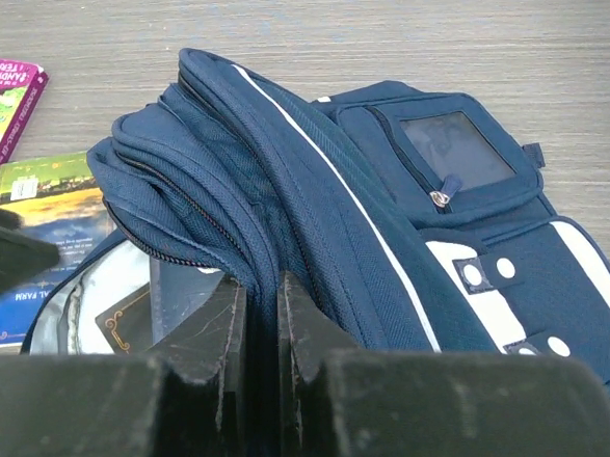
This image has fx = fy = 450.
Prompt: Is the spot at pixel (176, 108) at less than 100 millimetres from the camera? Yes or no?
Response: No.

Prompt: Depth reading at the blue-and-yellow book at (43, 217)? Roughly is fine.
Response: About 468 millimetres.

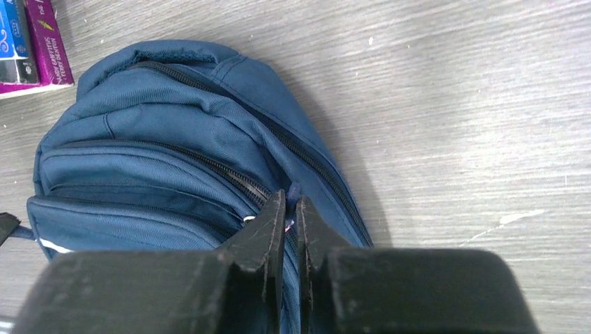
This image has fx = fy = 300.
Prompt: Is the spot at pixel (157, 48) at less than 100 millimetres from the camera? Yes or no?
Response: No.

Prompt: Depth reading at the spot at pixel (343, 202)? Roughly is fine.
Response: About 201 millimetres.

